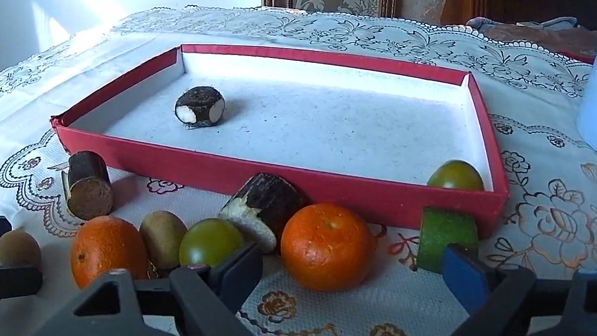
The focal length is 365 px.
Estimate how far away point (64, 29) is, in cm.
71.9
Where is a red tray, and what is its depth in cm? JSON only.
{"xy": [330, 185], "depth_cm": 18.9}
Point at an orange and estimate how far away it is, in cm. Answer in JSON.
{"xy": [328, 253], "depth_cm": 15.2}
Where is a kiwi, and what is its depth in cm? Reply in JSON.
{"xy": [163, 240], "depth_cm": 15.6}
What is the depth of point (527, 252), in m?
0.19
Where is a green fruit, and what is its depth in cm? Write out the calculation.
Pixel: (455, 176)
Edges: (433, 172), (480, 177)
Size in the image = √((480 − 433)² + (177 − 172)²) = 47 px
Physical size ≈ 2.7 cm
Distance from the camera = focal length × physical size ÷ size in the image = 365 × 2.7 ÷ 47 = 21.0 cm
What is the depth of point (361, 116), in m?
0.31
